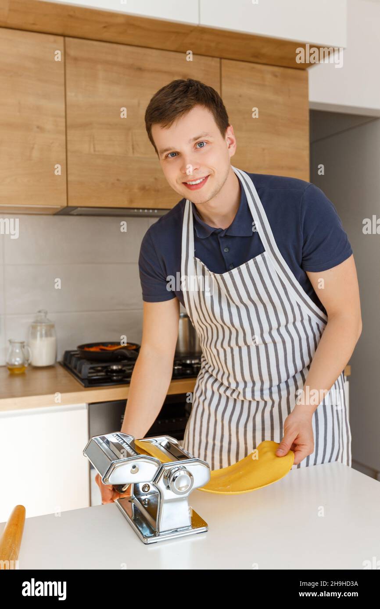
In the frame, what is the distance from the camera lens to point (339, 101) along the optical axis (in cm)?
240

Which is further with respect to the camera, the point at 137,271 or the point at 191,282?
the point at 137,271

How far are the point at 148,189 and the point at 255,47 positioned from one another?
62cm

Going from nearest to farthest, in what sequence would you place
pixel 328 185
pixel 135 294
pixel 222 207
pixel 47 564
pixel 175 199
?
pixel 47 564 < pixel 222 207 < pixel 175 199 < pixel 135 294 < pixel 328 185

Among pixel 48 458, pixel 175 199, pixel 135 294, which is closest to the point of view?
pixel 48 458

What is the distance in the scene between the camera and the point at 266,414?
4.09 ft

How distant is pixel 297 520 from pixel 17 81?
1547 mm

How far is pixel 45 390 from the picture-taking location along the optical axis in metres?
1.63

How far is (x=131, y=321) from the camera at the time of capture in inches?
89.1

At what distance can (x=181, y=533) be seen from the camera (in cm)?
67

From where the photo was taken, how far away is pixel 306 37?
184 centimetres

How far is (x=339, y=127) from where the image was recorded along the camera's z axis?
9.45 feet

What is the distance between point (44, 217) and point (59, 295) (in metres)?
0.31

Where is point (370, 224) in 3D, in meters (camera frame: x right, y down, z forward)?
(0.95, -0.42, 2.80)

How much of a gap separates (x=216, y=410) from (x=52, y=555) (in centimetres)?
70

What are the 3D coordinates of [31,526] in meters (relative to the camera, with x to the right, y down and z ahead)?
(-0.22, 0.30, 0.73)

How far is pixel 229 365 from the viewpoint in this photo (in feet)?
4.20

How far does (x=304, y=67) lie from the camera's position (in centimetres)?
204

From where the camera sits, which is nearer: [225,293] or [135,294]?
[225,293]

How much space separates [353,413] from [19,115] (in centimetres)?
222

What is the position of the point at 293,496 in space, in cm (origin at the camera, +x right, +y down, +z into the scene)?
(16, 29, 80)

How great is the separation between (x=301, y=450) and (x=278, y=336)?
1.21ft

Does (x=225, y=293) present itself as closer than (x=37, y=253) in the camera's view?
Yes
